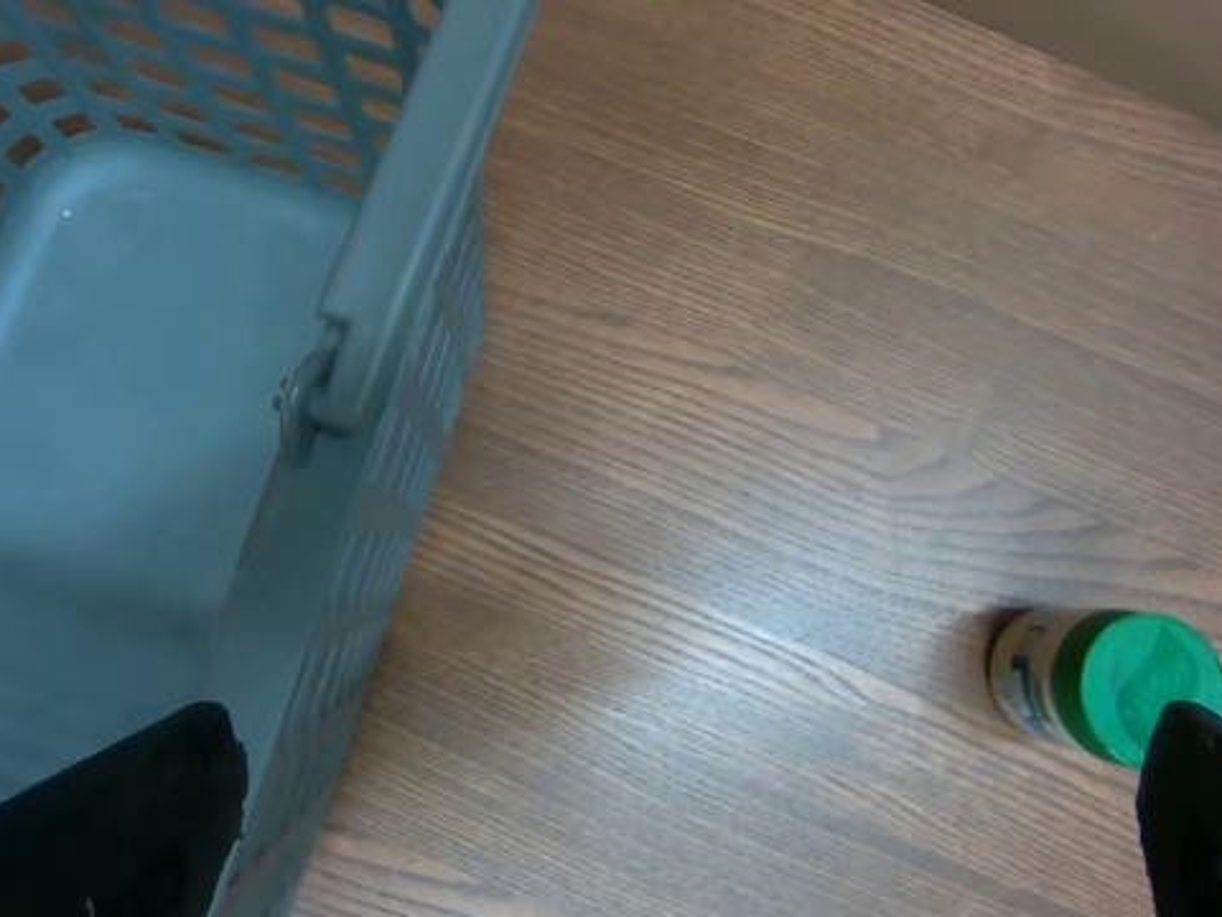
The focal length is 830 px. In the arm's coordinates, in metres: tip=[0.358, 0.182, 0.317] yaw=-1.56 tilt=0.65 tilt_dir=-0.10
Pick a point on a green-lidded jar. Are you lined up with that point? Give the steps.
Green-lidded jar: pixel (1090, 671)
Where the gripper would land if lowered vertically: (591, 647)
Offset right in the image ≈ 0.173 m
Offset up in the image ≈ -0.003 m
Image right, in the arm's axes = (cos(yaw), sin(yaw)) = (cos(-1.56), sin(-1.56)) = (0.011, -1.000)
Image up, in the arm's axes = (-sin(yaw), cos(yaw)) = (1.000, 0.011)
Move = offset right · image right + offset up · image up = 0.173 · (0.011, -1.000) + (-0.003) · (1.000, 0.011) = (-0.001, -0.173) m
New position = tip + move = (0.358, 0.182) + (-0.001, -0.173) = (0.357, 0.009) m
Distance to move = √((-0.001)² + (-0.173)²) = 0.173 m
Lined up (within 0.02 m)? 0.173 ≥ 0.02, so no
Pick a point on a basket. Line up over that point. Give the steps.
Basket: pixel (156, 187)
Where the gripper would land if lowered vertically: (591, 647)
Offset right in the image ≈ -0.230 m
Offset up in the image ≈ 0.229 m
Image right, in the arm's axes = (cos(yaw), sin(yaw)) = (cos(-1.56), sin(-1.56)) = (0.011, -1.000)
Image up, in the arm's axes = (-sin(yaw), cos(yaw)) = (1.000, 0.011)
Move = offset right · image right + offset up · image up = -0.230 · (0.011, -1.000) + 0.229 · (1.000, 0.011) = (0.226, 0.233) m
New position = tip + move = (0.358, 0.182) + (0.226, 0.233) = (0.584, 0.415) m
Distance to move = √(0.226² + 0.233²) = 0.325 m
Already lined up (within 0.02 m)? 0.325 ≥ 0.02, so no
